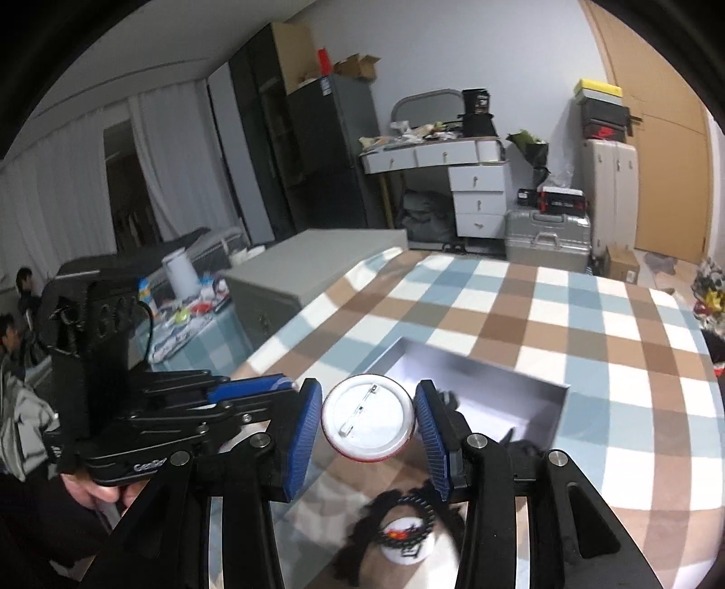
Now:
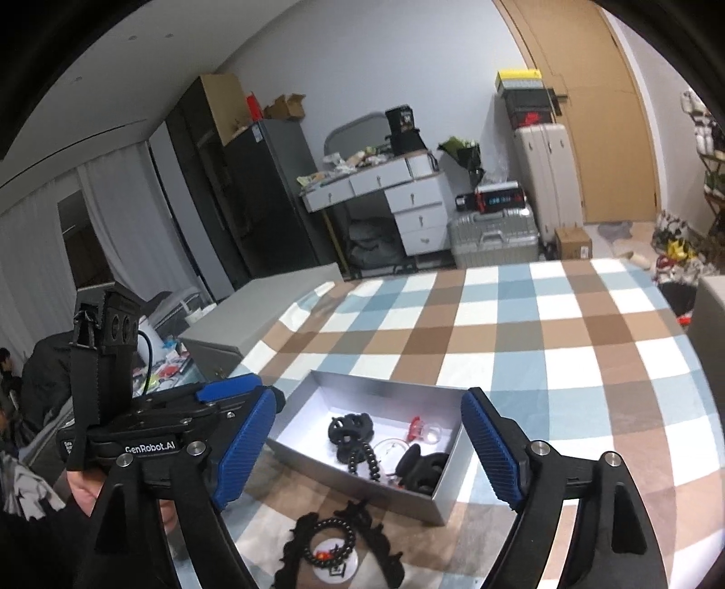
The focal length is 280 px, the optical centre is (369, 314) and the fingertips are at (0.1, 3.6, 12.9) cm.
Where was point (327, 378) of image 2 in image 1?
[413, 348]
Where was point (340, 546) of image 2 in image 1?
[417, 525]
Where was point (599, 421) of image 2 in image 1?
[646, 439]
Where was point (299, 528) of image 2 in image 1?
[378, 505]
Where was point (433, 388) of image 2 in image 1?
[521, 377]
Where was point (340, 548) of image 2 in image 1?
[417, 528]
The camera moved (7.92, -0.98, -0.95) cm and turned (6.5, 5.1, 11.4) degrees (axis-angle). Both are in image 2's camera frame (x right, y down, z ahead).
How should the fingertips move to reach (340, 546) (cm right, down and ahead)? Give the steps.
In image 1: (417, 525)
Lens distortion: too large to triangulate
Depth: about 16.5 cm
Right of the camera: about -2.3 cm
Down from the camera: about 18.5 cm
From the fingertips = (right, down, depth) - fingertips = (-2.3, 18.5, 16.5) - (0.1, 3.6, 12.9) = (-2.4, 14.9, 3.6) cm
Between the fingers? no
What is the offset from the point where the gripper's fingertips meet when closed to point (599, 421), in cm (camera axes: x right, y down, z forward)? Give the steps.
In image 1: (646, 439)
Lens distortion: too large to triangulate
Depth: about 17.6 cm
Right of the camera: about 20.9 cm
Down from the camera: about 9.7 cm
From the fingertips = (right, down, depth) - fingertips = (20.9, 9.7, 17.6) - (0.1, 3.6, 12.9) = (20.8, 6.1, 4.7) cm
Between the fingers? no
